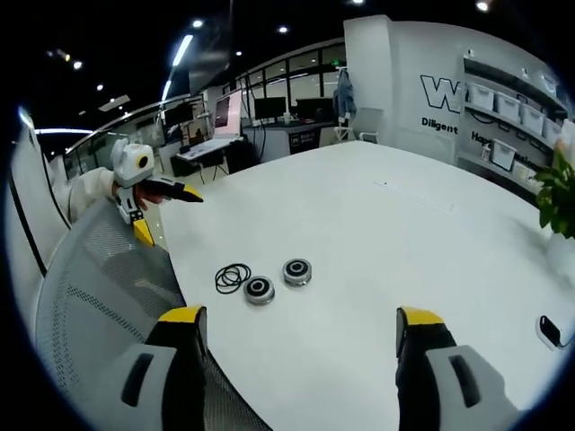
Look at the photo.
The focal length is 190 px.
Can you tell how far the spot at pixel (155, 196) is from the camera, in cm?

Approx. 30.6 cm.

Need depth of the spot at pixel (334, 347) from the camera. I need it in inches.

Approx. 7.0 in.

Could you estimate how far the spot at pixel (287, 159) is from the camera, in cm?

Approx. 81.0 cm.

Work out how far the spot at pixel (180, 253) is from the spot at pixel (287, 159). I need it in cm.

Approx. 61.9 cm.

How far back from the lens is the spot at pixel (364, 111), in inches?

Approx. 81.5 in.

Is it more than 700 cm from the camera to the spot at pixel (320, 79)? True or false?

False.

